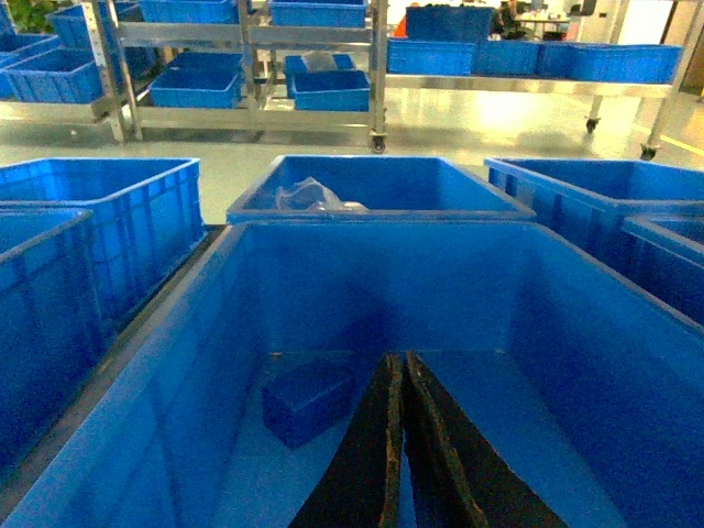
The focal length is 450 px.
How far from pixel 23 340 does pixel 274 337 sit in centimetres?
22.6

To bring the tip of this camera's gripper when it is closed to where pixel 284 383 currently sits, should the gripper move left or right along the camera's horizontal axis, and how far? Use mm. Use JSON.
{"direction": "left", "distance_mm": 76}

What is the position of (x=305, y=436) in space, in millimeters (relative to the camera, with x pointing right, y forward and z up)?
(-48, 379, -137)

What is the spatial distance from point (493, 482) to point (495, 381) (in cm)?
42.1

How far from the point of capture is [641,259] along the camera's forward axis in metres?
0.47

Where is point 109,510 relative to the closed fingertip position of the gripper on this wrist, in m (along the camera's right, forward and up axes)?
(-0.107, 0.073, -0.070)

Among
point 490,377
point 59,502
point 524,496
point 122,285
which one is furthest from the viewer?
point 122,285

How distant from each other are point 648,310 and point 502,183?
0.59 meters

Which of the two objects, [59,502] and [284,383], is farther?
[284,383]

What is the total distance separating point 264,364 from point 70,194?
26.56 inches

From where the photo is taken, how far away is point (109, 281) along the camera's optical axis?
55.1 centimetres

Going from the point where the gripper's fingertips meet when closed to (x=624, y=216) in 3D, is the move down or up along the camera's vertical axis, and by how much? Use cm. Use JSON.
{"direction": "up", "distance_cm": 9.0}

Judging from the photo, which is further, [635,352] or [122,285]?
[122,285]

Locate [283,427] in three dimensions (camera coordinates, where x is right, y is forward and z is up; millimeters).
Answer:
(-66, 376, -129)

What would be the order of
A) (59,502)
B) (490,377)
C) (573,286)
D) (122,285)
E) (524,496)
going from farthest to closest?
(122,285), (490,377), (573,286), (59,502), (524,496)

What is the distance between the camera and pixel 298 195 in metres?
0.71

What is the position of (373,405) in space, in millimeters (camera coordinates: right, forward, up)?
(2, 80, -23)

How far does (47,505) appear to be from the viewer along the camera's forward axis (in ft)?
0.47

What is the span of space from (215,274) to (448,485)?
0.955 ft

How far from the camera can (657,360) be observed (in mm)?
279

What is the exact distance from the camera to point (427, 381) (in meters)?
0.09

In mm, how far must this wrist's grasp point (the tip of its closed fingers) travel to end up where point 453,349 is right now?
426

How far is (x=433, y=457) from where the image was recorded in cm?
7.6

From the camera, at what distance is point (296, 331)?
49.8cm

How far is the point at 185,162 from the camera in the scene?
0.87m

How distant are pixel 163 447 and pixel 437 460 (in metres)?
0.20

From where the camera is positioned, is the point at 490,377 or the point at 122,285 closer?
the point at 490,377
